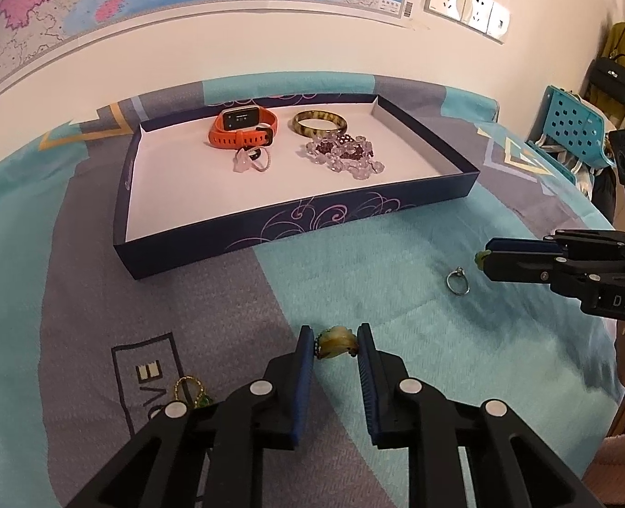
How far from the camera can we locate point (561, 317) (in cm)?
15.9

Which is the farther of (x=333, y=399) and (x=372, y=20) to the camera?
(x=372, y=20)

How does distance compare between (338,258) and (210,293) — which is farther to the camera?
(338,258)

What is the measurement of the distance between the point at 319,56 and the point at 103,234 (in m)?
0.350

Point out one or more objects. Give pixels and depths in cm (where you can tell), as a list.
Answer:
- silver ring [457, 282]
- yellow-green pendant [336, 341]: 11.9 cm
- desk [100, 287]: 14.6 cm
- blue chair [575, 122]
- gold-looped green charm [191, 390]: 11.8 cm

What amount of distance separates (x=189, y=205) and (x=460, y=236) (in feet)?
0.703

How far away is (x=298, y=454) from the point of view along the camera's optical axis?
0.103 meters

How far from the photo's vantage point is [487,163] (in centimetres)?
30.8

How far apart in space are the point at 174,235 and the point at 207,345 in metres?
0.062

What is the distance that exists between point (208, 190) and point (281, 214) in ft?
0.265

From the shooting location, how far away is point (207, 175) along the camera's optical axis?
0.222 m

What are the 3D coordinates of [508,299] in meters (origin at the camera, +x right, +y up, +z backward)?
(0.142, -0.033, -0.169)

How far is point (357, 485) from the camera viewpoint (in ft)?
0.309

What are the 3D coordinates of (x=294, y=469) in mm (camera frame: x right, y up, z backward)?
(-10, -95, -98)

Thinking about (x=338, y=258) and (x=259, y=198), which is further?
(x=259, y=198)

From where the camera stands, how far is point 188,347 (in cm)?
13.2

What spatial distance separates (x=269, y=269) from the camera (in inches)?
6.71

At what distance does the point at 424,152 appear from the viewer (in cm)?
28.2
